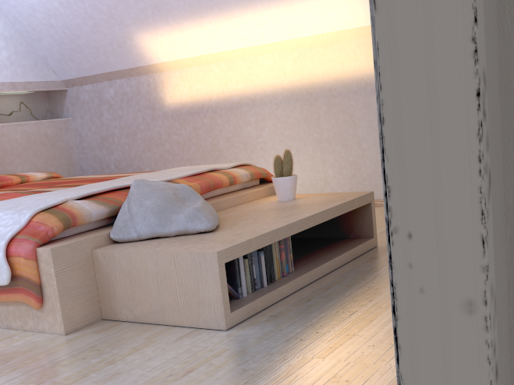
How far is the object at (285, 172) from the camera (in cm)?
378.3
